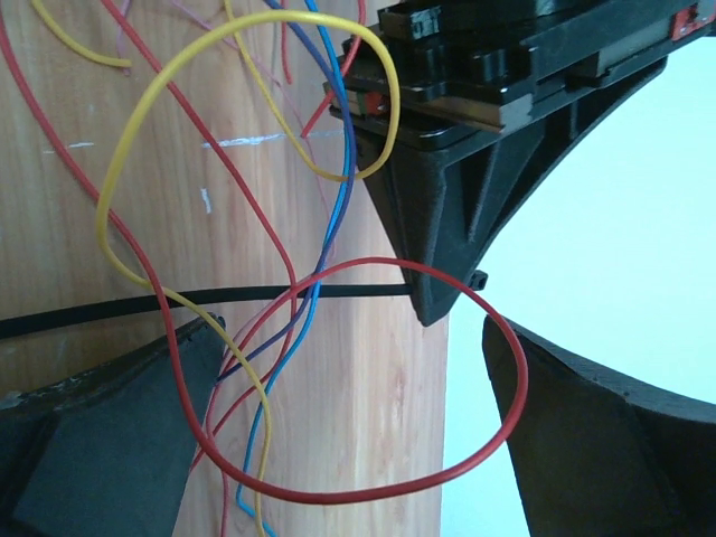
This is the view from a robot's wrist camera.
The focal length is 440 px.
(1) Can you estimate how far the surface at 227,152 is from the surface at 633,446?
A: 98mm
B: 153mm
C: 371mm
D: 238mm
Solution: B
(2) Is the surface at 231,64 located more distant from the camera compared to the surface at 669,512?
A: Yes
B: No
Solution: A
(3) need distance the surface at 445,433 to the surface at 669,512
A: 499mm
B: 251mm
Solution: A
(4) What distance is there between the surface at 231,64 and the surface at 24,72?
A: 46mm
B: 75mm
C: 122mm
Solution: B
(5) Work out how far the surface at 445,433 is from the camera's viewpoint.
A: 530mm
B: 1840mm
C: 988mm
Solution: A
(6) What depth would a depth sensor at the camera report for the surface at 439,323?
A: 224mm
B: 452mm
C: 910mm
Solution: B
